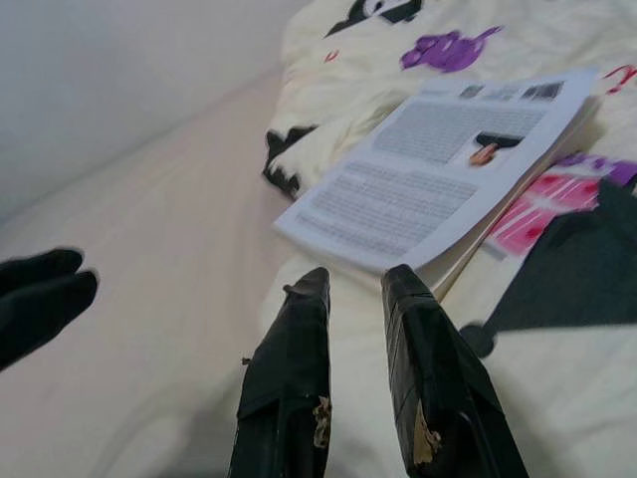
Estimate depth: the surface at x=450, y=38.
18.7 inches.
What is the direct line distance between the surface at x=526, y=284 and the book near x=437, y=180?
3.7 inches.
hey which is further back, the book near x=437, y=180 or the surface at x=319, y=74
The surface at x=319, y=74.
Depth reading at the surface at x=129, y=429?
14.6 inches.
